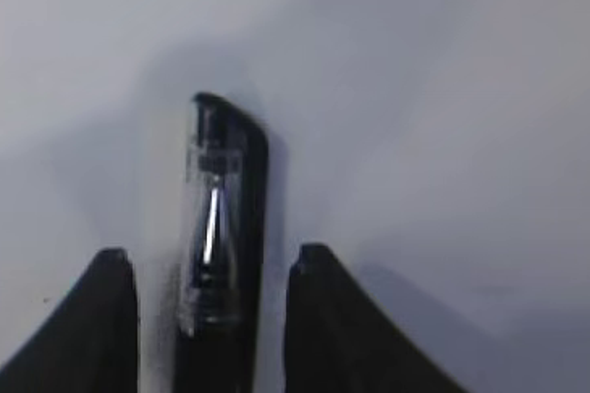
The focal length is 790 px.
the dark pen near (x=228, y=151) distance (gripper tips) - 0.019 metres
